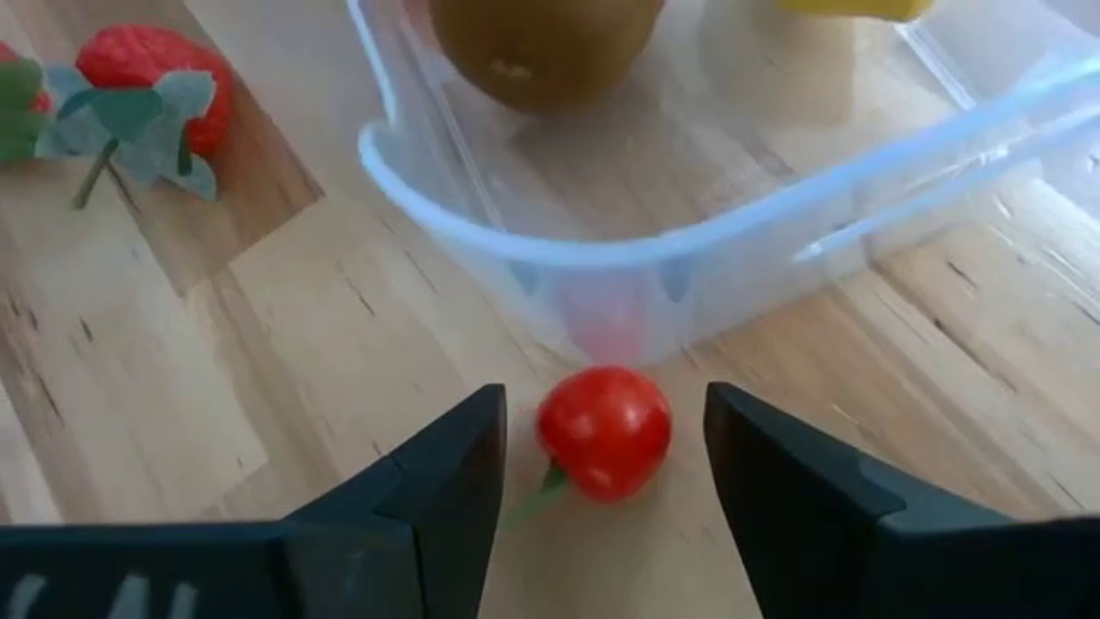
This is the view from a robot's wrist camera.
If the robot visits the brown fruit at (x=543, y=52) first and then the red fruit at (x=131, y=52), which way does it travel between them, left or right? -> left
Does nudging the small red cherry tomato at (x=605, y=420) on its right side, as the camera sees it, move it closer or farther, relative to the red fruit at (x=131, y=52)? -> closer
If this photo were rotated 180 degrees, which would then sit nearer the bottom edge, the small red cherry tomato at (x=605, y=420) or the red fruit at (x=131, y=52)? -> the red fruit
